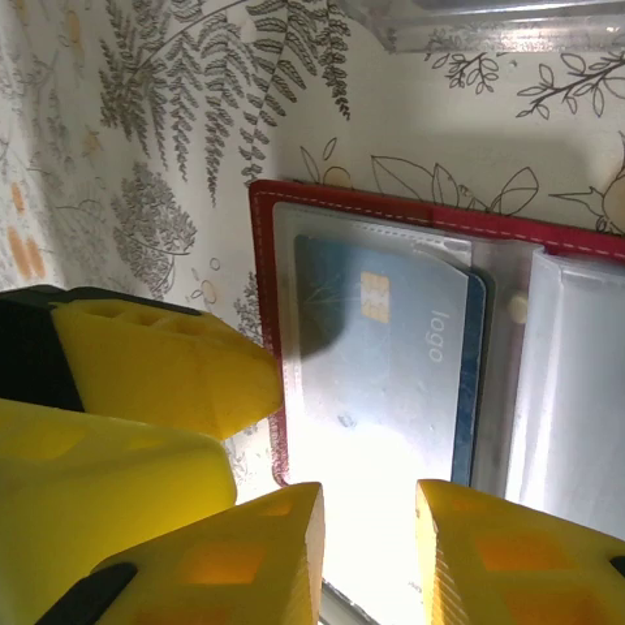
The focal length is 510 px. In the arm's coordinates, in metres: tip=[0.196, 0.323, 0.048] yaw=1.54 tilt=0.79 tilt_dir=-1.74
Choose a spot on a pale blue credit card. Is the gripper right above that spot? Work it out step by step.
Pale blue credit card: pixel (379, 313)
Where the gripper would land: (470, 434)
Offset right in the picture ≈ -0.026 m
Offset up in the picture ≈ 0.024 m
Picture right, in the arm's axes = (cos(yaw), sin(yaw)) = (cos(1.54), sin(1.54)) = (0.031, 1.000)
Picture up, in the arm's axes = (-sin(yaw), cos(yaw)) = (-1.000, 0.031)
Move = offset right * picture right + offset up * picture up = -0.026 * (0.031, 1.000) + 0.024 * (-1.000, 0.031) = (-0.025, -0.025) m
Goal = tip + move = (0.196, 0.323) + (-0.025, -0.025) = (0.171, 0.298) m
Distance to move = sqrt((-0.025)^2 + (-0.025)^2) = 0.035 m
Lined up (within 0.02 m)? 0.035 >= 0.02, so no
